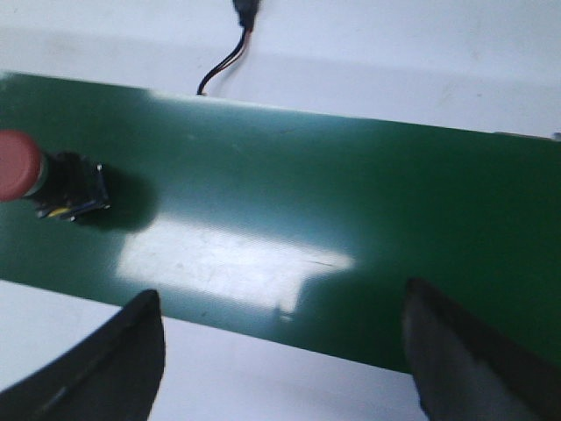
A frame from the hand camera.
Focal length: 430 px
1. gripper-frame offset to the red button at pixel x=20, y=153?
11.8 centimetres to the left, 2.2 centimetres up, 9.4 centimetres forward
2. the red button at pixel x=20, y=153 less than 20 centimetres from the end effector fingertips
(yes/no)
Yes
